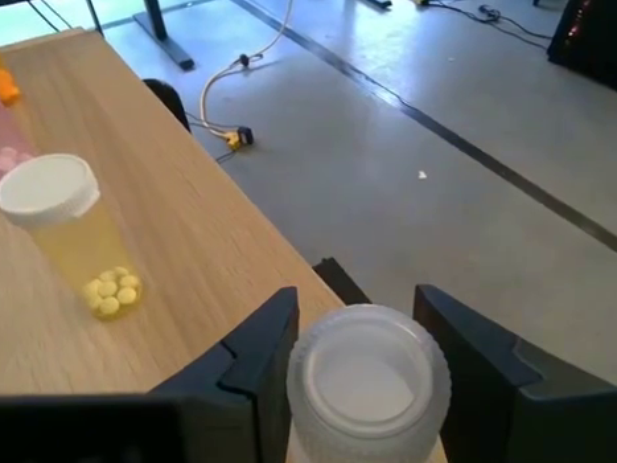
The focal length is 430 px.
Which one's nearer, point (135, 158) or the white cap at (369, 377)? the white cap at (369, 377)
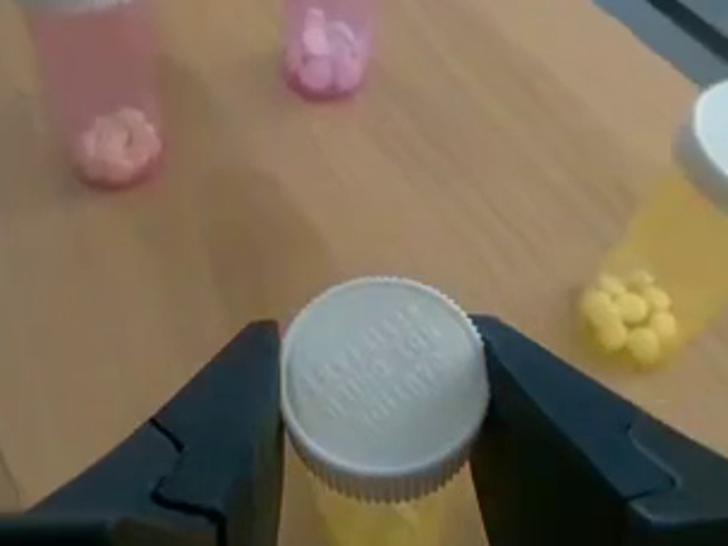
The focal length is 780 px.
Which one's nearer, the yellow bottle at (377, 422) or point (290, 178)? the yellow bottle at (377, 422)
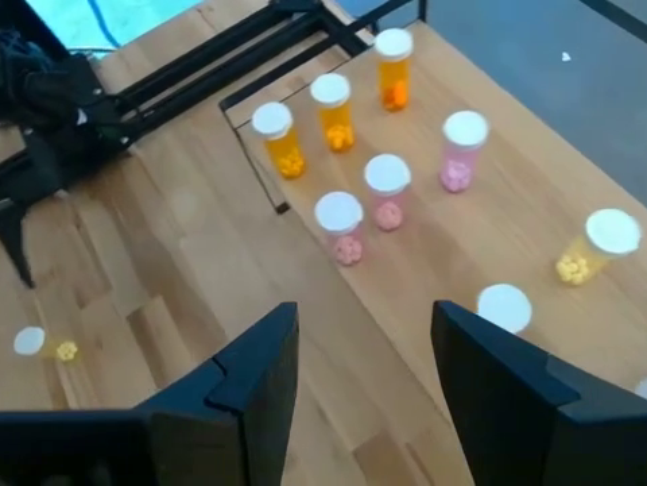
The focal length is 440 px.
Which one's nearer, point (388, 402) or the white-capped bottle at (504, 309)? the white-capped bottle at (504, 309)
